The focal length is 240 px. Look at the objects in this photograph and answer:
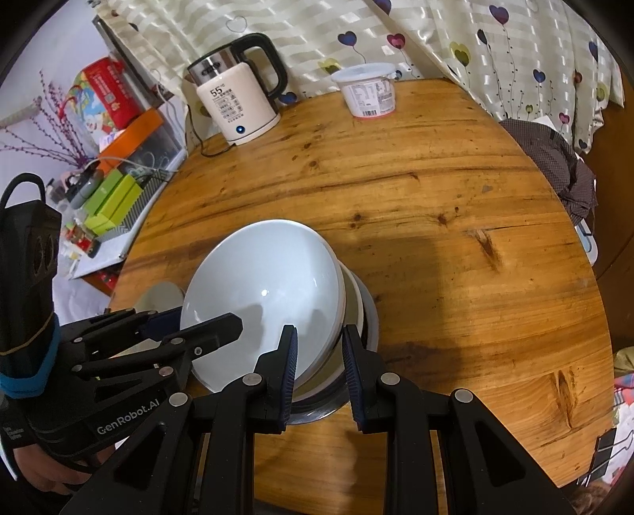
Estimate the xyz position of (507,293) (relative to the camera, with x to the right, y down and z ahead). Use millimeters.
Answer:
(161, 21, 158)

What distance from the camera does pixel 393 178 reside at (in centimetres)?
26.9

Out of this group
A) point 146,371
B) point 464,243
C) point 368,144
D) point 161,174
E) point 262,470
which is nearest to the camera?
point 146,371

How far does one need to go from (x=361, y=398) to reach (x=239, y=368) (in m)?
0.105

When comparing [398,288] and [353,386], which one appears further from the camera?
[398,288]

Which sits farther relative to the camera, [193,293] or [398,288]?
[398,288]

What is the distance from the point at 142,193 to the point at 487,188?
77.0cm

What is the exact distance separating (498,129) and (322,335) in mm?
405

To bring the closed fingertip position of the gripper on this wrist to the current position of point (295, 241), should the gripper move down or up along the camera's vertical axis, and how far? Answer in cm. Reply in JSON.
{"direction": "up", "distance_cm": 5.5}

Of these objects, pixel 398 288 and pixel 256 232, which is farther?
pixel 398 288

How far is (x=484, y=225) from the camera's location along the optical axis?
0.645ft

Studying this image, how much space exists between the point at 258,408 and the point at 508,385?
0.177 metres

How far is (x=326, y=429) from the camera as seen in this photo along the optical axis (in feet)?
0.518

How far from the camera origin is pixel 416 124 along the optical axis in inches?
12.53

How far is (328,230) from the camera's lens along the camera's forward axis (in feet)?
0.851

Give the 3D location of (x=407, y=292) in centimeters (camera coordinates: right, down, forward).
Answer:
(7.7, 2.0, 19.5)

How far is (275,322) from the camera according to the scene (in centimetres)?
17.3

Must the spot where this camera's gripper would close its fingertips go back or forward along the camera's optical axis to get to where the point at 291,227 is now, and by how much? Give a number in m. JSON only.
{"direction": "forward", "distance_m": 0.022}

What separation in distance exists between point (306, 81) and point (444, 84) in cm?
34.3

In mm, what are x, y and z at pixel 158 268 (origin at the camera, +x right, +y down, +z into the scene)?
(-266, -1, 350)

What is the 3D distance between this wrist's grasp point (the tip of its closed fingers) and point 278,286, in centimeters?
6.0

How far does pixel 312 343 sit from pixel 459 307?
0.121m

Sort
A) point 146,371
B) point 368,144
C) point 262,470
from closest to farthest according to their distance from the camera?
point 146,371, point 262,470, point 368,144

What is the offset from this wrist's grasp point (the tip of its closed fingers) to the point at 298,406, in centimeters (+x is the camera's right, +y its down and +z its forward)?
(-1.2, 5.0, 0.6)

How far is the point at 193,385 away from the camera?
21.7cm

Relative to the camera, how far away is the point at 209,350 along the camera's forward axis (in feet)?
0.412

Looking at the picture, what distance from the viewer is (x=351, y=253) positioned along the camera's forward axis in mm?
234
